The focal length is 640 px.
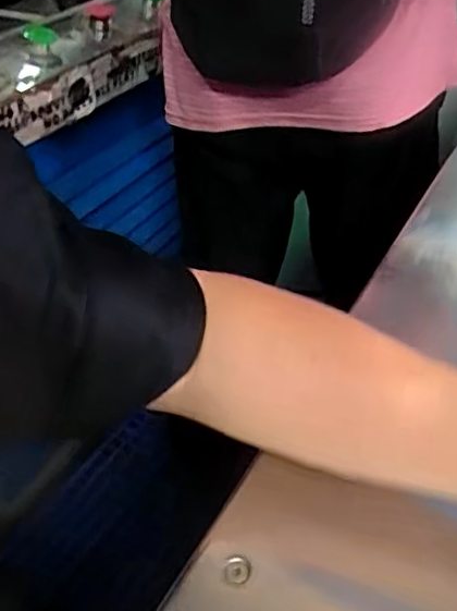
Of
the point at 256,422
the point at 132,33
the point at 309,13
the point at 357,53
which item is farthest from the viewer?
the point at 132,33

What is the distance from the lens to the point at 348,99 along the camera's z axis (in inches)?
28.93

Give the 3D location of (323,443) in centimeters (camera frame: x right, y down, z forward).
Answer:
(5.0, 7.2, 33.7)

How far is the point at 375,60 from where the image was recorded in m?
0.71

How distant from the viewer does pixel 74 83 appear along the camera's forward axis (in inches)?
31.24

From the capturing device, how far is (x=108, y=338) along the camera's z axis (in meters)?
0.31

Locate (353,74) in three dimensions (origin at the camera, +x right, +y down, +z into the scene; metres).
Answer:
(0.136, -0.253, 0.712)

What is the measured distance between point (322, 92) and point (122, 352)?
51.3 cm

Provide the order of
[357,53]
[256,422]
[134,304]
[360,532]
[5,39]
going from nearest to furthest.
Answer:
1. [134,304]
2. [256,422]
3. [360,532]
4. [357,53]
5. [5,39]

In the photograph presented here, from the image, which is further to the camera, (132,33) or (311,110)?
(132,33)

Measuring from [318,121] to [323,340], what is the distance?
19.67 inches

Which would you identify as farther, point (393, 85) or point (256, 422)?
point (393, 85)

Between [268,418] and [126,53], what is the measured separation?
2.238 ft

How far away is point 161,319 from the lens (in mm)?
310

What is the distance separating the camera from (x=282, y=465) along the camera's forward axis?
38.8 cm

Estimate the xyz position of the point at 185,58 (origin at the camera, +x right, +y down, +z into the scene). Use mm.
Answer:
(-51, -292, 761)

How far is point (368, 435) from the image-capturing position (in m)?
0.32

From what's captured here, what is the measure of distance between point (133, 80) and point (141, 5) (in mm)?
158

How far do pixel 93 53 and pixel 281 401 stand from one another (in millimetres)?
675

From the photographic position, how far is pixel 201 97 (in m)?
0.79

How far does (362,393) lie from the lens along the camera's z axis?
1.043 feet

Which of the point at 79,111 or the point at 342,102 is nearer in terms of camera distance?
the point at 342,102

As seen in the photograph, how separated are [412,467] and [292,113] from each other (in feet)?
1.76
